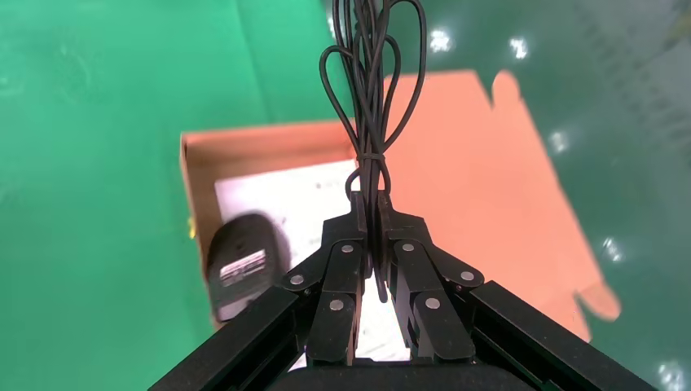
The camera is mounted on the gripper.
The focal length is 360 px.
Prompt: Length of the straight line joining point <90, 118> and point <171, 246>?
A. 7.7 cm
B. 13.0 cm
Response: B

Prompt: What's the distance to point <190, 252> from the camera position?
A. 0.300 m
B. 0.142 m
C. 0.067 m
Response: A

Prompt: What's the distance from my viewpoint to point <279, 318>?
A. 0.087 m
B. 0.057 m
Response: A

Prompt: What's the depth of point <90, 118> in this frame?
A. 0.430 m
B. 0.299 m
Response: B

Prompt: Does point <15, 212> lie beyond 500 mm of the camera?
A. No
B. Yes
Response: A

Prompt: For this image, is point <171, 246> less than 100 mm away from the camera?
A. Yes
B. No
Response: B

